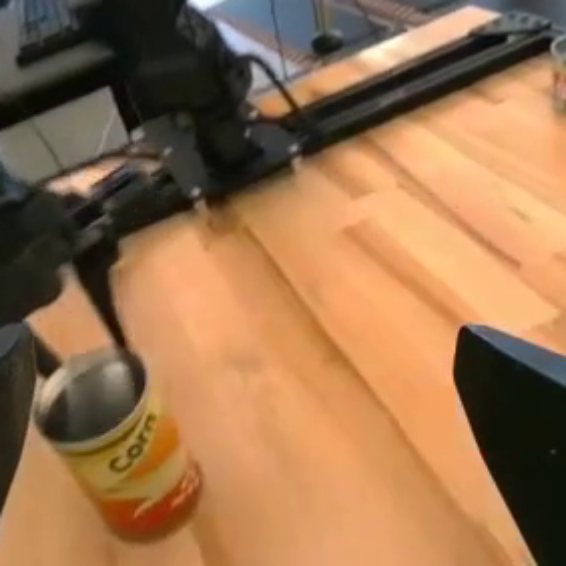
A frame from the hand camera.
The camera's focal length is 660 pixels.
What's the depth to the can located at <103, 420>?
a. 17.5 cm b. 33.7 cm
b. 33.7 cm

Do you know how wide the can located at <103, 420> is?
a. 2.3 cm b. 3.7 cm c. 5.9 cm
c. 5.9 cm

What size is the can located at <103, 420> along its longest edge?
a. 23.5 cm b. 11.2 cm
b. 11.2 cm

